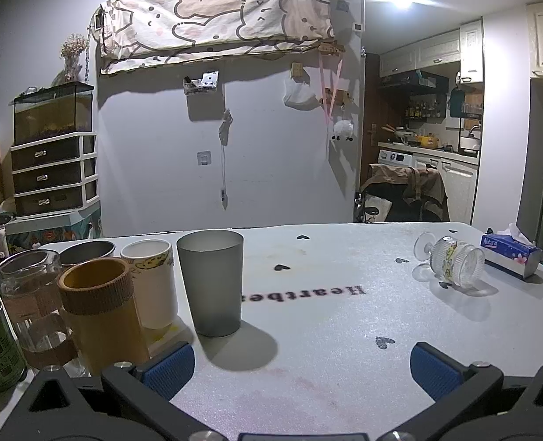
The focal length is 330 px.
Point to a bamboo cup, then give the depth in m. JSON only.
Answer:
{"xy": [101, 312], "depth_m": 0.241}

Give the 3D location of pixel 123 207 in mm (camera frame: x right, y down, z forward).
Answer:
(-633, -72, 1313)

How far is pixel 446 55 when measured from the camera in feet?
7.121

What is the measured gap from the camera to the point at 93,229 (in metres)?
1.196

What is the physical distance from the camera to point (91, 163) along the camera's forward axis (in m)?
1.177

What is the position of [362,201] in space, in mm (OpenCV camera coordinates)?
(415, -91, 1473)

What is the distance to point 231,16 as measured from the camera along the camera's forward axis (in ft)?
3.761

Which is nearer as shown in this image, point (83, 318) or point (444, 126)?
point (83, 318)

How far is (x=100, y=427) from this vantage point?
0.182 feet

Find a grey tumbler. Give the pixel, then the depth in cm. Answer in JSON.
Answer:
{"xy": [213, 282], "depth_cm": 34.9}

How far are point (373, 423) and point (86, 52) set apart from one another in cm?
153.0

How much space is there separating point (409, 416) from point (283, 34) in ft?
4.407

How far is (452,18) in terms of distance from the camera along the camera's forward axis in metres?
1.804

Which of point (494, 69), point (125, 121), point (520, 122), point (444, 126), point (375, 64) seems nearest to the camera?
point (125, 121)

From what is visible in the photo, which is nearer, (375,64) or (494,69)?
(494,69)

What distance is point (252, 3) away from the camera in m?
1.146

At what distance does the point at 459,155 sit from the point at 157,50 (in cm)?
207.0

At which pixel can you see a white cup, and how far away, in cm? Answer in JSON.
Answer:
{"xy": [152, 282], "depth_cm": 35.5}

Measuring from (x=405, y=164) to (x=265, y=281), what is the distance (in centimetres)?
271.0

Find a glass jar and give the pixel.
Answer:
[36,308]

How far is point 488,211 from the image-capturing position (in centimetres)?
181.2
